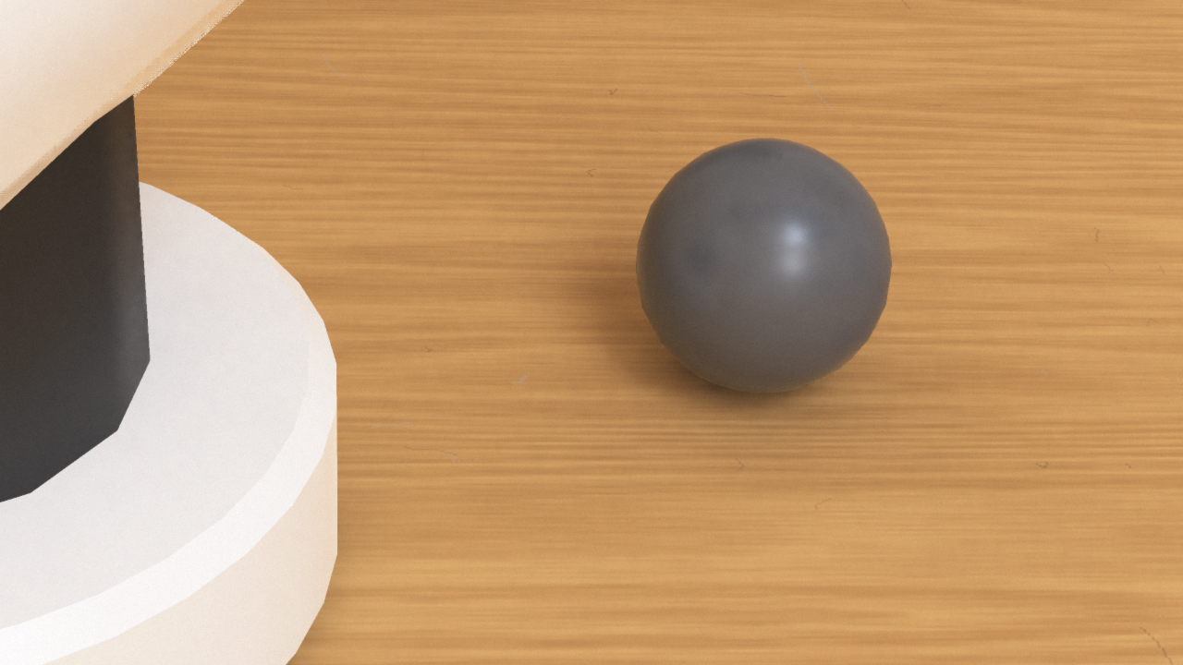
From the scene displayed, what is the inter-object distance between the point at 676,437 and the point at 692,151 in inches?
3.75

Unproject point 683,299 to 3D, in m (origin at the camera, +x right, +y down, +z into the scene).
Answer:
(0.015, -0.005, 0.372)

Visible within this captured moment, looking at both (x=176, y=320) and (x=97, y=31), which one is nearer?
(x=97, y=31)

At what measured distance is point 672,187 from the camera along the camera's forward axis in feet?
1.247

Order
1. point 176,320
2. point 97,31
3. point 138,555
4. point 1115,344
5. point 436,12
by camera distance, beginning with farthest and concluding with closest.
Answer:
point 436,12
point 1115,344
point 176,320
point 138,555
point 97,31

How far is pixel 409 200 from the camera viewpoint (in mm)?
439

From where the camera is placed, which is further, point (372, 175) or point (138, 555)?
point (372, 175)

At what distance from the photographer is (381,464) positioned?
1.220 ft

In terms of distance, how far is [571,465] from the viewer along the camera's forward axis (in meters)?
0.375

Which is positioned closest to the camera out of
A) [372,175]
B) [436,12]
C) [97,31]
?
[97,31]

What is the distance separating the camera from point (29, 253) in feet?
0.946

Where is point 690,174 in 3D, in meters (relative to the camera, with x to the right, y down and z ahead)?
(0.016, -0.026, 0.379)

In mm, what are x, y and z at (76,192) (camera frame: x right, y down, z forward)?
(-65, -18, 292)

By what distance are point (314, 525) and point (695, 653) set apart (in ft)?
0.195

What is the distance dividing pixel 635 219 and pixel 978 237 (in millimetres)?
66

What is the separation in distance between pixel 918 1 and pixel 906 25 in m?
0.013

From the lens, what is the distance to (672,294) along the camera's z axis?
0.374 metres

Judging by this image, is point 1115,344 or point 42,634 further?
point 1115,344

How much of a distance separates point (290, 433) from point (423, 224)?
0.118 m

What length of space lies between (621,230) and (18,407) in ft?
0.530

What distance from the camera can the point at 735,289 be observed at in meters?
0.367

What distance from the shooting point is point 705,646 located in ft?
1.117

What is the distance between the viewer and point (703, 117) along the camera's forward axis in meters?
0.473
